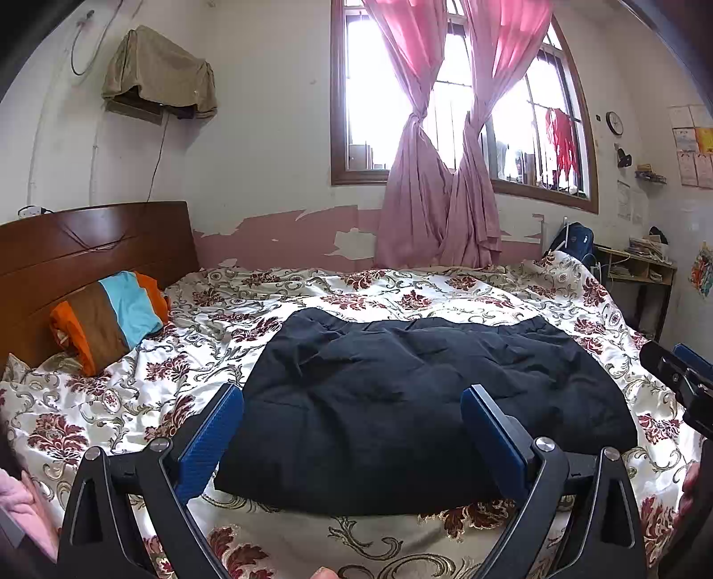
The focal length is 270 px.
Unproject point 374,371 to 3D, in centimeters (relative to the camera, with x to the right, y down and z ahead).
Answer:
(2.6, 7.0, 30.9)

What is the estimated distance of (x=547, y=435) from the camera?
21.3 cm

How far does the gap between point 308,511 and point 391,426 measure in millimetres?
142

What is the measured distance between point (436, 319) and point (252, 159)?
140.8cm

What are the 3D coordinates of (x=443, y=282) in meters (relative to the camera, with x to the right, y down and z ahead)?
(0.384, -0.116, 1.112)

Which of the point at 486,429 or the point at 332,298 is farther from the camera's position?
the point at 332,298

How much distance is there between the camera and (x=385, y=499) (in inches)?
8.64

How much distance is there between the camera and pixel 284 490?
0.22 m

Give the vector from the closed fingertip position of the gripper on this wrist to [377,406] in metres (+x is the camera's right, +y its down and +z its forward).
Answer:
(0.026, 0.065, 0.140)

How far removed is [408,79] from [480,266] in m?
1.11

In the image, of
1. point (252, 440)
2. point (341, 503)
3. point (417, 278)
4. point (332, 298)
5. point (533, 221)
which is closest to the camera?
point (341, 503)

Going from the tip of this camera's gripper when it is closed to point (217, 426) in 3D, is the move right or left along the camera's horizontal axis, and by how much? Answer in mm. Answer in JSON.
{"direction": "left", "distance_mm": 49}

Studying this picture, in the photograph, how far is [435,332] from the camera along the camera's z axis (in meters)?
0.37

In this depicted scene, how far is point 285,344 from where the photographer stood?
358mm

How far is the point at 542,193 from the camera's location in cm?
123.1

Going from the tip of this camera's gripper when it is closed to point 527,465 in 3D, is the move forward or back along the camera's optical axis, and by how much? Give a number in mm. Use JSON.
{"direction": "back", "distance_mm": 72}

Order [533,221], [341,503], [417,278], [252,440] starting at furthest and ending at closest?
[533,221]
[417,278]
[252,440]
[341,503]

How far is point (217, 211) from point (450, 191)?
4.305 feet

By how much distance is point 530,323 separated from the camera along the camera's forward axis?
0.43m

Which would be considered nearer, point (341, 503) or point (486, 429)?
point (486, 429)

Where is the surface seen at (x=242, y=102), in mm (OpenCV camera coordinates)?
(-645, -1221, 1176)

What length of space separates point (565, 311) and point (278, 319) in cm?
109.1

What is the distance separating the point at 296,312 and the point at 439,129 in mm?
1379

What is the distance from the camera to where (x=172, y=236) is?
120.6cm

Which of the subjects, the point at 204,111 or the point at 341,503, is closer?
the point at 341,503

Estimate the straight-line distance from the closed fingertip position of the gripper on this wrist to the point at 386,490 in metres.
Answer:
0.17

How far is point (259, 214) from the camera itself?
1.41 meters
